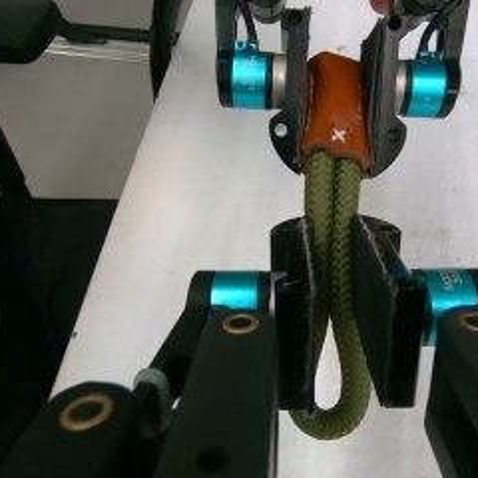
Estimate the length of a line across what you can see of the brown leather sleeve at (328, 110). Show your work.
Physical span ~ 1.4 cm
Edge pixels: (307, 109), (363, 113)
Span in pixels = sqrt((363 - 307)**2 + (113 - 109)**2) = 56 px
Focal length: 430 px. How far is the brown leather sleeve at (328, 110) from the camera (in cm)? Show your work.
Distance = focal length * physical span / span in pixels = 430 * 1.4 / 56 = 10.8 cm
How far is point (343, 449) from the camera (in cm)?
20.5
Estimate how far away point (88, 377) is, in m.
0.221
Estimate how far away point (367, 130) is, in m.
0.111
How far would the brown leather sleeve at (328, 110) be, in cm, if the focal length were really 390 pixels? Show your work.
Distance = focal length * physical span / span in pixels = 390 * 1.4 / 56 = 9.8 cm
